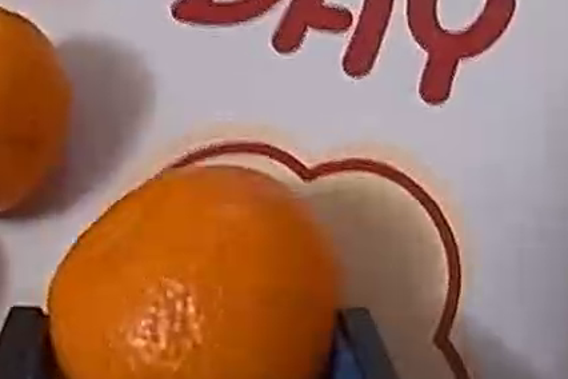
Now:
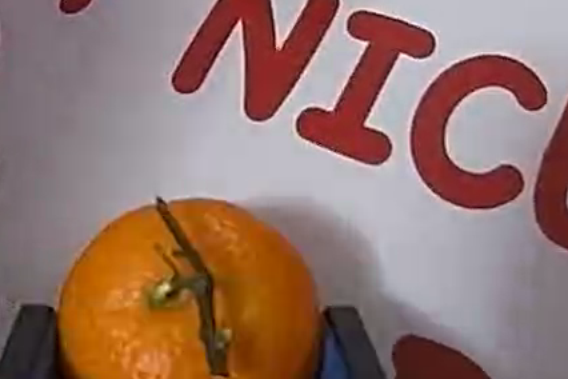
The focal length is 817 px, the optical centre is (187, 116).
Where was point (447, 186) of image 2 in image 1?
out of view
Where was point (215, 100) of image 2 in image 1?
out of view
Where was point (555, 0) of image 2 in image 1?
out of view
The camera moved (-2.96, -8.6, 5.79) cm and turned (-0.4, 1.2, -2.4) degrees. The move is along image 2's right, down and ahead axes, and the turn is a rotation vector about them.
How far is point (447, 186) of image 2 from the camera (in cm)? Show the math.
In image 1: out of view, so can't triangulate
Estimated depth ≈ 14.0 cm
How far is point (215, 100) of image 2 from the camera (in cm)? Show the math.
In image 1: out of view, so can't triangulate
Estimated depth ≈ 15.5 cm
